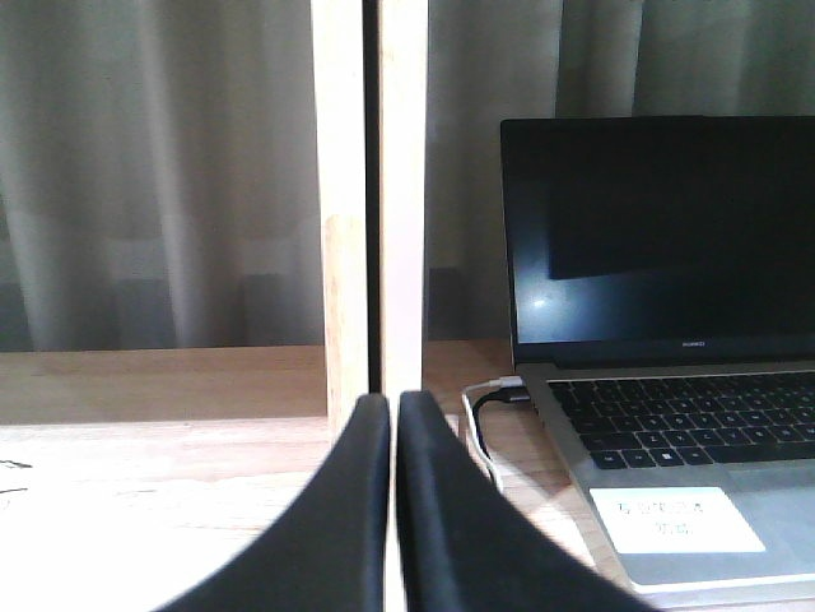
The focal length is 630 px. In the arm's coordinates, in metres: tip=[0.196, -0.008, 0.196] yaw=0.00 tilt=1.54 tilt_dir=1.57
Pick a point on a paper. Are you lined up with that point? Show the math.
Paper: at (669, 519)
Going straight down, the gripper lands: below the picture
Error right in the picture ≈ 0.152 m
Error up in the picture ≈ 0.165 m
Picture right, in the arm's axes = (cos(yaw), sin(yaw)) = (cos(0.00), sin(0.00)) = (1.000, 0.000)
Picture up, in the arm's axes = (-sin(yaw), cos(yaw)) = (0.000, 1.000)
Move = error right · picture right + error up · picture up = 0.152 · (1.000, 0.000) + 0.165 · (0.000, 1.000) = (0.152, 0.165) m
New position = tip + move = (0.196, -0.008) + (0.152, 0.165) = (0.348, 0.157) m
Distance to move = √(0.152² + 0.165²) = 0.224 m
Lined up (within 0.02 m)? 0.224 ≥ 0.02, so no
